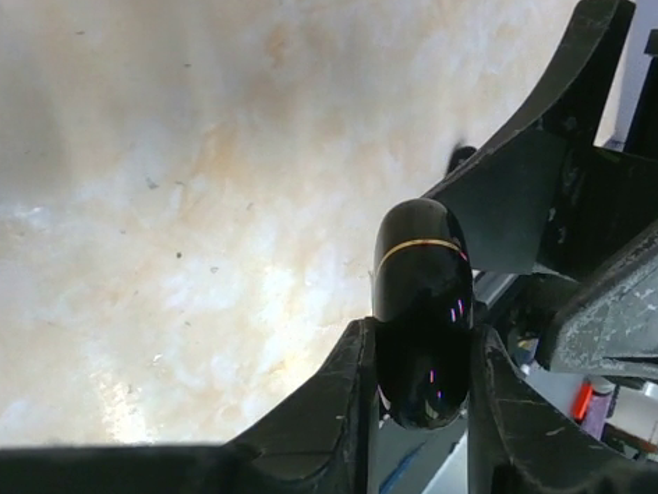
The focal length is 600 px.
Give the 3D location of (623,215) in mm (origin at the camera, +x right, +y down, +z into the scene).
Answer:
(101, -11, 194)

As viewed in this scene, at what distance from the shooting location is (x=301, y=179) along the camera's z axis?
269 mm

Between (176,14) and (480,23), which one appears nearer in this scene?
(176,14)

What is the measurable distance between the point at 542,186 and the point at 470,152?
17.9 centimetres

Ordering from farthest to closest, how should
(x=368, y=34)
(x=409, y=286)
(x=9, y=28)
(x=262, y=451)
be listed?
(x=368, y=34)
(x=9, y=28)
(x=409, y=286)
(x=262, y=451)

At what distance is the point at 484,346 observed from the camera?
0.118 m

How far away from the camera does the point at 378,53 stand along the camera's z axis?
0.287 m

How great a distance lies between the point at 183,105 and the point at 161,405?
113 mm

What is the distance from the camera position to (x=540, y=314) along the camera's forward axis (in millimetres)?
517

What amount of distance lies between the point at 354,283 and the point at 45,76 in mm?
185

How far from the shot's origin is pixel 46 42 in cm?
17.5

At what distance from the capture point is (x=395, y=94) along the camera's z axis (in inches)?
12.00

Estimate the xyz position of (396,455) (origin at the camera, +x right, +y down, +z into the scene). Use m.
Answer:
(0.048, 0.148, 0.422)

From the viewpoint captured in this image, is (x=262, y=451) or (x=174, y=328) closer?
(x=262, y=451)

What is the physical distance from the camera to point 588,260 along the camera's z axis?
0.204 meters

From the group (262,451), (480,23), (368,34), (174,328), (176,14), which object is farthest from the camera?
(480,23)

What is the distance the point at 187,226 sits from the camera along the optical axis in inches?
8.98

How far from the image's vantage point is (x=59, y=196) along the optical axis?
0.189 m

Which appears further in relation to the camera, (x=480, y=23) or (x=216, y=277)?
(x=480, y=23)

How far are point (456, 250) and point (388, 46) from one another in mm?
186

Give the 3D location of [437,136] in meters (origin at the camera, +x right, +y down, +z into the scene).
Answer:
(0.064, -0.065, 0.351)

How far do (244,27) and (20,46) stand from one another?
0.252ft

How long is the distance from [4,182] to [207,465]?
160 mm
